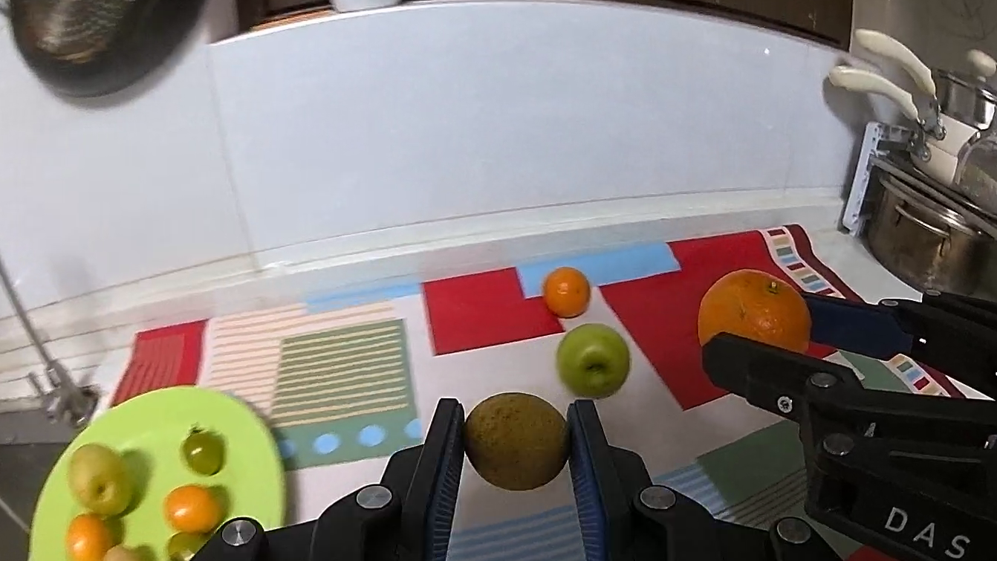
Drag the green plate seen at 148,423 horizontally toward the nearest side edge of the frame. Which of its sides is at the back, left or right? right
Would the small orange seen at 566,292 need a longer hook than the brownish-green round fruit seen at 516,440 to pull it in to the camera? yes
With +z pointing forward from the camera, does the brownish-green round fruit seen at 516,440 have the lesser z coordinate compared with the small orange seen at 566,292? yes
